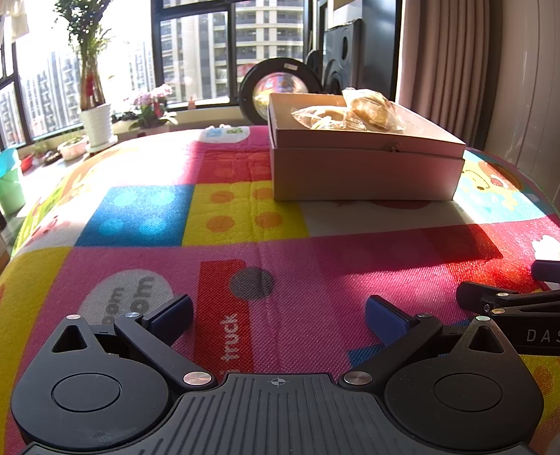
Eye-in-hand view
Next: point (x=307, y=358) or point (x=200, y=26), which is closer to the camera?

point (x=307, y=358)

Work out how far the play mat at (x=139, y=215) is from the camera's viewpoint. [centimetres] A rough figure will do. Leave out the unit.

24

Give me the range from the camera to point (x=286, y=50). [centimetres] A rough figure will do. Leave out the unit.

204

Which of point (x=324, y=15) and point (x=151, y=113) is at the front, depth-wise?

point (x=324, y=15)

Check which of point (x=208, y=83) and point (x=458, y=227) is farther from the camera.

point (x=208, y=83)

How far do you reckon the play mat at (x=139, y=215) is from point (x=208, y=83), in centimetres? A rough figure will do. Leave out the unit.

236

